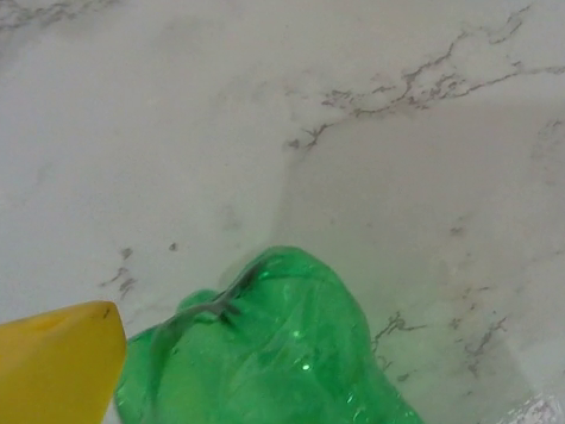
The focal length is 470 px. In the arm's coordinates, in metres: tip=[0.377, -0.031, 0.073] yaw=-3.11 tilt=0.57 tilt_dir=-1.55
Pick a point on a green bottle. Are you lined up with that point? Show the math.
Green bottle: pixel (270, 354)
Spot straight below the gripper: (354, 284)
Error right in the picture ≈ -0.020 m
Error up in the picture ≈ -0.011 m
Picture right, in the arm's axes = (cos(yaw), sin(yaw)) = (cos(-3.11), sin(-3.11)) = (-1.000, -0.032)
Picture up, in the arm's axes = (-sin(yaw), cos(yaw)) = (0.032, -1.000)
Move = error right × picture right + error up × picture up = -0.020 × (-1.000, -0.032) + (-0.011) × (0.032, -1.000) = (0.020, 0.012) m
Goal = tip + move = (0.377, -0.031) + (0.020, 0.012) = (0.397, -0.019) m
Length of the move = √(0.020² + 0.012²) = 0.023 m
Lined up (within 0.02 m)? 0.023 ≥ 0.02, so no
